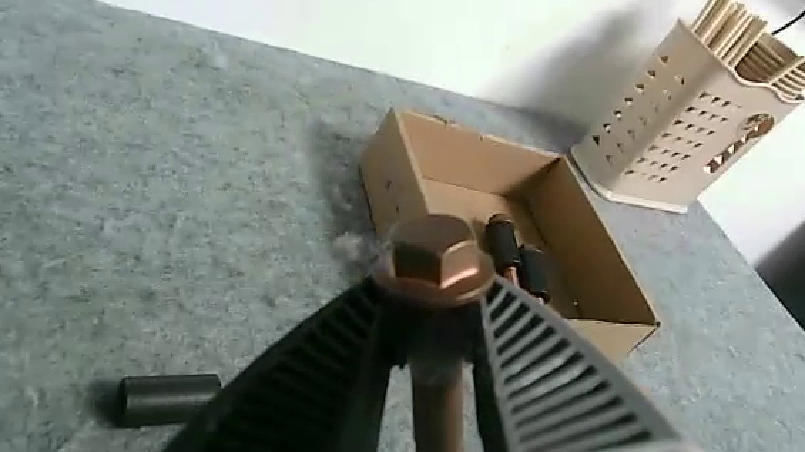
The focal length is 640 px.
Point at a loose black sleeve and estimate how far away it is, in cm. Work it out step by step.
Position in the image: (170, 399)
Edge pixels: (169, 375), (171, 423)
Size in the image = sqrt((171 - 169)^2 + (423 - 375)^2) = 48 px
Actual size ≈ 1.7 cm
Distance = focal length * actual size / size in the image = 640 * 1.7 / 48 = 22.7 cm
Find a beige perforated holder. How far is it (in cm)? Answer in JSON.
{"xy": [698, 111], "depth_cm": 54.0}
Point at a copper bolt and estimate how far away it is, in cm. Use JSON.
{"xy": [432, 265], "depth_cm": 11.3}
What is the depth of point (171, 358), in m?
0.26
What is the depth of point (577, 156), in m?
0.62
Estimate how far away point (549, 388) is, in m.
0.09
